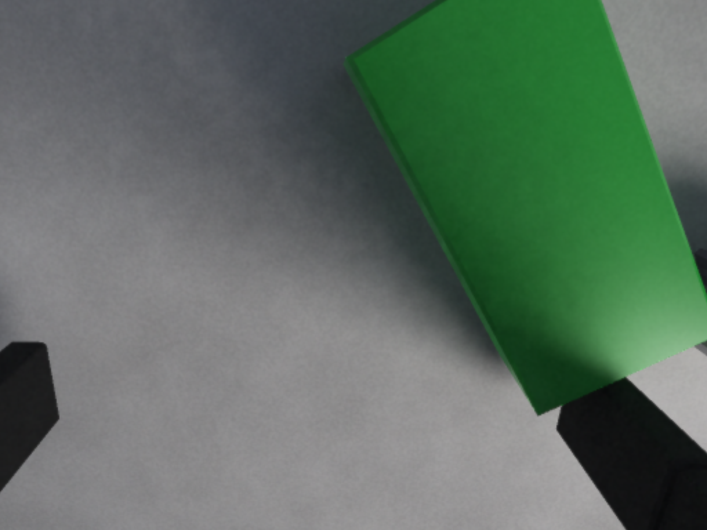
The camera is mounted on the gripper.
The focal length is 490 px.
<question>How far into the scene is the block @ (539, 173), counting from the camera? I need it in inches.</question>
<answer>2.9 in</answer>
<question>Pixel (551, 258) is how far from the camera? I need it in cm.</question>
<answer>8.0 cm</answer>
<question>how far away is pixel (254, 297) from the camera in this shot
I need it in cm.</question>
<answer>10.4 cm</answer>
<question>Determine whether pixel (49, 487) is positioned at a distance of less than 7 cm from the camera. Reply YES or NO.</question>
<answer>NO</answer>
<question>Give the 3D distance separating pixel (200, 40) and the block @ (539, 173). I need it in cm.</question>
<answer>6.2 cm</answer>
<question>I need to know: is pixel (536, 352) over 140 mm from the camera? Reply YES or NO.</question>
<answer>NO</answer>
